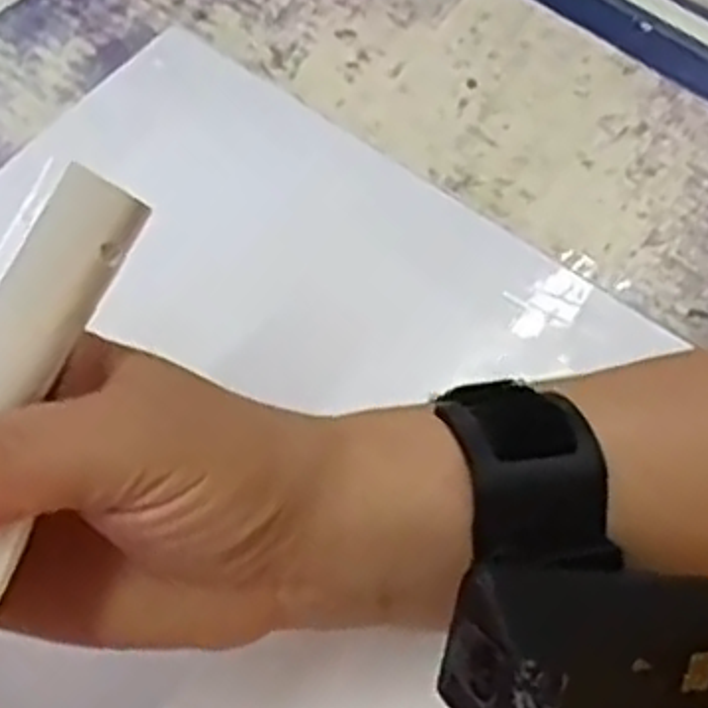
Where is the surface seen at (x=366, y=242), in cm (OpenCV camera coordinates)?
(0.4, -3.9, 39.0)

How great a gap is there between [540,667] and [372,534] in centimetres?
5.0

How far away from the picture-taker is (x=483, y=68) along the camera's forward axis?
0.447 m

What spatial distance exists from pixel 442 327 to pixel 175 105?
13.2cm

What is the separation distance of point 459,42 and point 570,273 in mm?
116

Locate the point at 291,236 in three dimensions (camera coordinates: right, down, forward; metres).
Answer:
(-0.022, -0.041, 0.389)

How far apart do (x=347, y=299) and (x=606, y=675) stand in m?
0.173

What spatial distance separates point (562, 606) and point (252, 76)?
259mm

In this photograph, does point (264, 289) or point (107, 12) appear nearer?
point (264, 289)

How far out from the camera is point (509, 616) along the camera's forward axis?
0.782 feet

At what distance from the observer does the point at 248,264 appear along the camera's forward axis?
1.257 ft

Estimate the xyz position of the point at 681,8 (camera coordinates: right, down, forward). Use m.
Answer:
(0.137, -0.144, 0.470)

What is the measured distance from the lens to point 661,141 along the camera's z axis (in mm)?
433

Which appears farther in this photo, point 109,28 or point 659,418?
point 109,28

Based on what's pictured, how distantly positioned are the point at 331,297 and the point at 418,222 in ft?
0.149

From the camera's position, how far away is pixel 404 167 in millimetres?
415

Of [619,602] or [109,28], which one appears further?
[109,28]

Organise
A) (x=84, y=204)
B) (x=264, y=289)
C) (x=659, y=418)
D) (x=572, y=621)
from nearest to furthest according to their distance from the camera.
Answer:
(x=84, y=204) → (x=572, y=621) → (x=659, y=418) → (x=264, y=289)

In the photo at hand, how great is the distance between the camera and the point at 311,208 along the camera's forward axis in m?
0.395

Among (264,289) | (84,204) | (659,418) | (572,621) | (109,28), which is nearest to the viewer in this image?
(84,204)

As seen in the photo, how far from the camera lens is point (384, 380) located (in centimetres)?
37.4

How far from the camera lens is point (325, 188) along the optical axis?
40.2cm

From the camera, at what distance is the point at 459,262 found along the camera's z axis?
394mm
